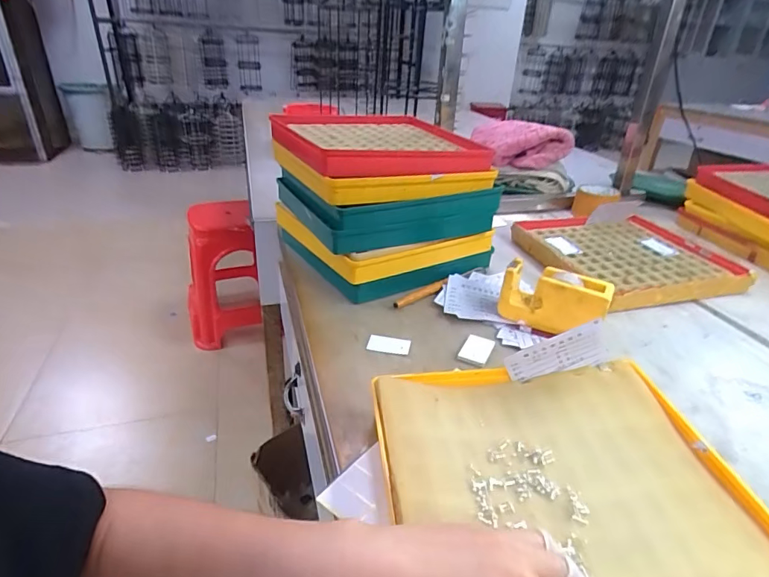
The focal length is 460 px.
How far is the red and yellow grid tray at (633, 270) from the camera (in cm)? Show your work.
Endpoints: (511, 227), (754, 280)
Physical span ≈ 43.1 cm
Apparent span = √((754 − 511)² + (280 − 227)²) = 249 px
Distance = focal length × physical span ÷ apparent span = 460 × 43.1 ÷ 249 = 79.6 cm
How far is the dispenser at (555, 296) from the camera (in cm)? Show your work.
Endpoints: (502, 284), (607, 312)
Physical span ≈ 14.3 cm
Apparent span = √((607 − 502)² + (312 − 284)²) = 109 px
Distance = focal length × physical span ÷ apparent span = 460 × 14.3 ÷ 109 = 60.3 cm
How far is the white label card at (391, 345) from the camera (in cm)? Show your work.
Endpoints: (367, 342), (410, 348)
Physical span ≈ 5.3 cm
Apparent span = √((410 − 367)² + (348 − 342)²) = 43 px
Distance = focal length × physical span ÷ apparent span = 460 × 5.3 ÷ 43 = 56.7 cm
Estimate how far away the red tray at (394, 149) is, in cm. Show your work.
Endpoints: (282, 147), (491, 149)
Physical span ≈ 33.3 cm
Apparent span = √((491 − 282)² + (149 − 147)²) = 209 px
Distance = focal length × physical span ÷ apparent span = 460 × 33.3 ÷ 209 = 73.3 cm
